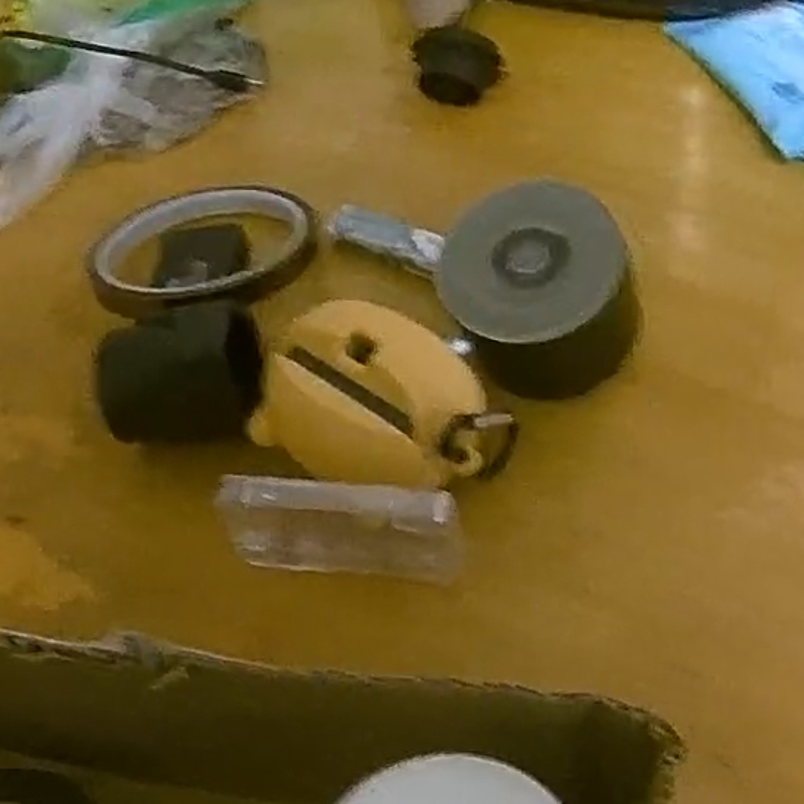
Q: Imagine wiping the image blank with a sideways stroke beginning at the right border. Does the cardboard box at column 187, row 686 vanish ahead of the centre point? Answer in JSON.
A: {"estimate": "no"}
Q: After an up-down flip of the picture, where would the grey-topped cylinder at column 548, row 281 sit relative to the black block at column 180, row 385: left or right? Answer in JSON.
A: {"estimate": "right"}
Q: Suppose a hand passes sideways just in front of the lens, blocking the grey-topped cylinder at column 548, row 281 earlier than the black block at column 180, row 385. From which side, right or left, did it enter? Answer in JSON.
A: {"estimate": "right"}
